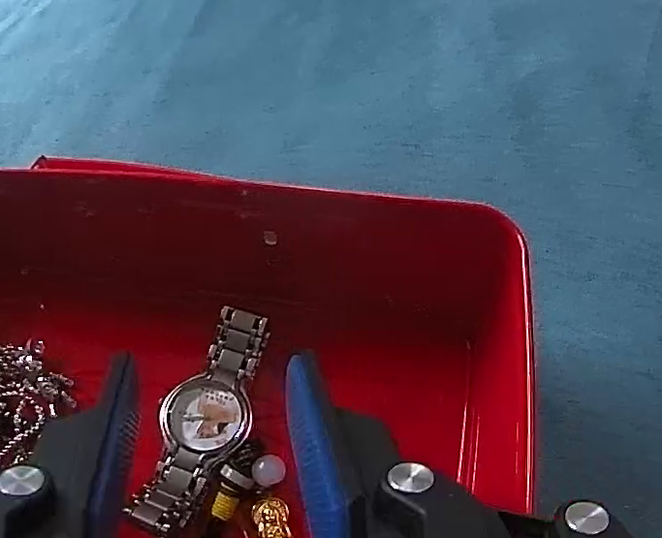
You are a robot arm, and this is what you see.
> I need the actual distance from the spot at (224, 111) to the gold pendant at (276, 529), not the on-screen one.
18.1 centimetres
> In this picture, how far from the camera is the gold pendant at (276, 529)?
17.2 centimetres
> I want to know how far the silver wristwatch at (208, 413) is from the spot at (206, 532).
3.9 centimetres
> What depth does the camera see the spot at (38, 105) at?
26.8 centimetres
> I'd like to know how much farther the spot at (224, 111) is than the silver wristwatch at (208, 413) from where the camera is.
7.5 centimetres
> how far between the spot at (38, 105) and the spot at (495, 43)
23.9 centimetres
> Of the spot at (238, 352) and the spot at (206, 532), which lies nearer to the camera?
The spot at (206, 532)
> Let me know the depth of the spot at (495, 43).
28.7 centimetres
